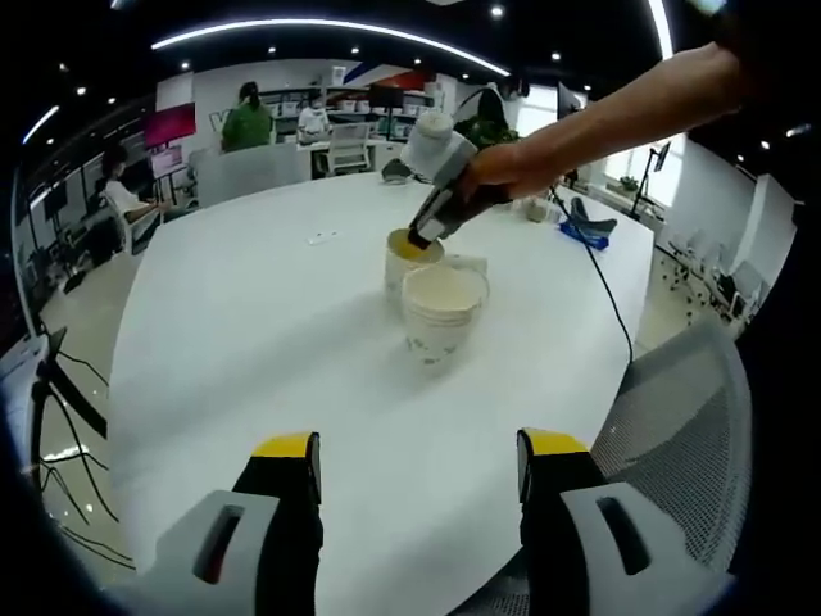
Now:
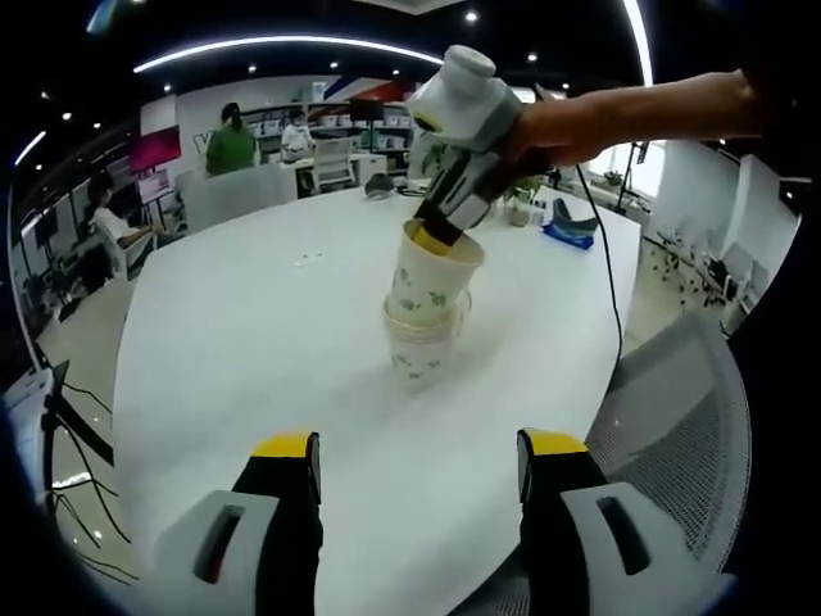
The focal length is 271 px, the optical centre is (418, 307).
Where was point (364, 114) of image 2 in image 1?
[383, 101]
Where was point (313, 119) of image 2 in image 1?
[331, 103]
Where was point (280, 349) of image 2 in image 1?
[286, 326]
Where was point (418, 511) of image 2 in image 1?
[421, 503]
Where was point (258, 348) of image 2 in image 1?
[264, 324]
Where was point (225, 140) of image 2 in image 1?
[241, 119]
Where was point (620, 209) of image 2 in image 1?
[634, 215]
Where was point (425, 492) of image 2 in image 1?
[429, 483]
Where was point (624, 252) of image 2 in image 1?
[635, 257]
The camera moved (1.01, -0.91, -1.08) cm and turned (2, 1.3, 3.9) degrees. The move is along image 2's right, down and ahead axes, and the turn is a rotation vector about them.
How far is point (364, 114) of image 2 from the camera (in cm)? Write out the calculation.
Same point in image 1: (383, 101)
Lens distortion: too large to triangulate
Depth by eye ≈ 304.5 cm
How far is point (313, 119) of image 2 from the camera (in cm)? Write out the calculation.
Same point in image 1: (331, 103)
Lens distortion: too large to triangulate
Depth by eye ≈ 369.8 cm
